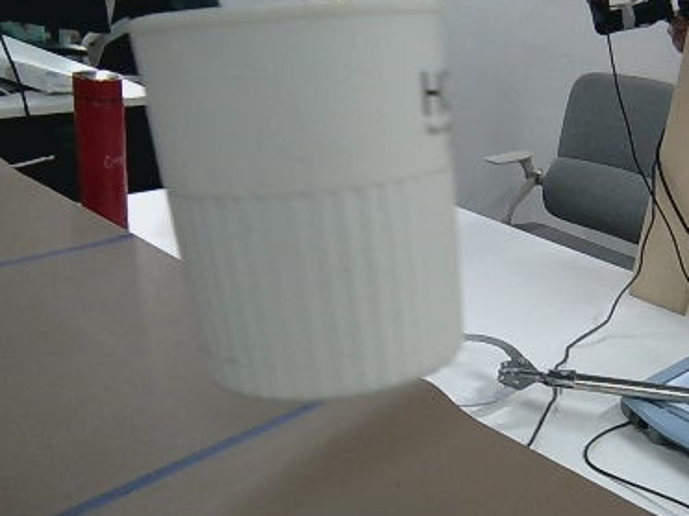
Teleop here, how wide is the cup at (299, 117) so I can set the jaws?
7.9 cm
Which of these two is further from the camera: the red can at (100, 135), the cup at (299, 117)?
the red can
